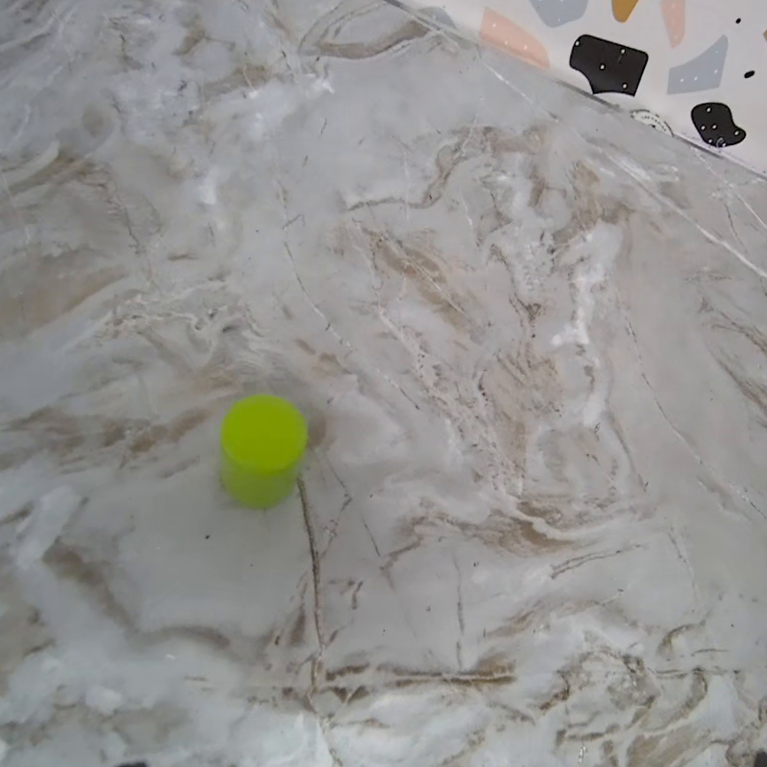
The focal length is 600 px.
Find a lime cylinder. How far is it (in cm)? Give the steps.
Pixel: (264, 430)
Edges: (221, 451), (304, 451)
Size in the image = 304 − 221 = 83 px
Actual size ≈ 2.8 cm
Distance = focal length × actual size ÷ size in the image = 600 × 2.8 ÷ 83 = 20.2 cm
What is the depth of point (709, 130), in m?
0.472
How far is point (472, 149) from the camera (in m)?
0.361
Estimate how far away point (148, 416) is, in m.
0.242
